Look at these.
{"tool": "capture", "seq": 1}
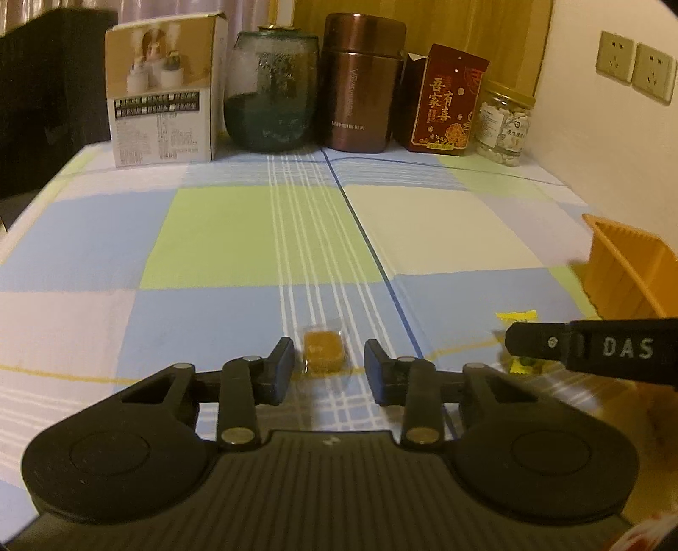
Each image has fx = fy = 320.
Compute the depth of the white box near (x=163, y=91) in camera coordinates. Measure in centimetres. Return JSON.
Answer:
{"result_cm": 27.5}
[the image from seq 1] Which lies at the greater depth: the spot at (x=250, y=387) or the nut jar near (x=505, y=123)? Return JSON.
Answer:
{"result": "nut jar near (x=505, y=123)"}
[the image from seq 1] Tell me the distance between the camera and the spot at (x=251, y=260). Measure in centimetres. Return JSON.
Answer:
{"result_cm": 22.4}
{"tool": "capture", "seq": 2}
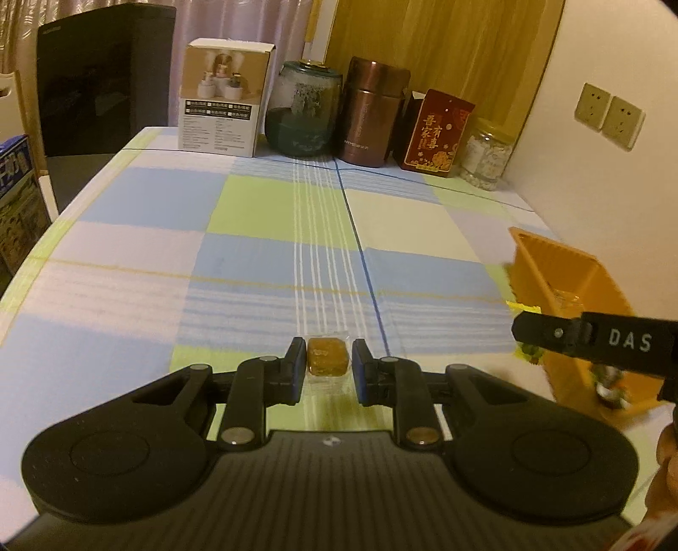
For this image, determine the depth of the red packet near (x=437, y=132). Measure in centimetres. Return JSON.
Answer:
{"result_cm": 52.6}
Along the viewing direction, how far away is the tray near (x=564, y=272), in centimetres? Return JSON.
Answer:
{"result_cm": 37.2}
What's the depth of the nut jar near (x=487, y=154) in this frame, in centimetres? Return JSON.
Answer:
{"result_cm": 56.0}
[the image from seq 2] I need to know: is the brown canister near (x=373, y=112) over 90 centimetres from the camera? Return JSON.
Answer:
{"result": false}
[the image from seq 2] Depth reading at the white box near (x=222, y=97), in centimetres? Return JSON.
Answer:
{"result_cm": 41.1}
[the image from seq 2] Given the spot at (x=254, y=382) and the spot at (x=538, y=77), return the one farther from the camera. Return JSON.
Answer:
{"result": "spot at (x=538, y=77)"}
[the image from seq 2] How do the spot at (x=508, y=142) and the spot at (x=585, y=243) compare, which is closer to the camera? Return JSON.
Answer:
{"result": "spot at (x=585, y=243)"}
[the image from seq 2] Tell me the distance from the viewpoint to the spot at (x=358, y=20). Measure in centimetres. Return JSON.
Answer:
{"result_cm": 44.7}
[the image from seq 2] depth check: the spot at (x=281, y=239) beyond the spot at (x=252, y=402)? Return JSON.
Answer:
{"result": true}
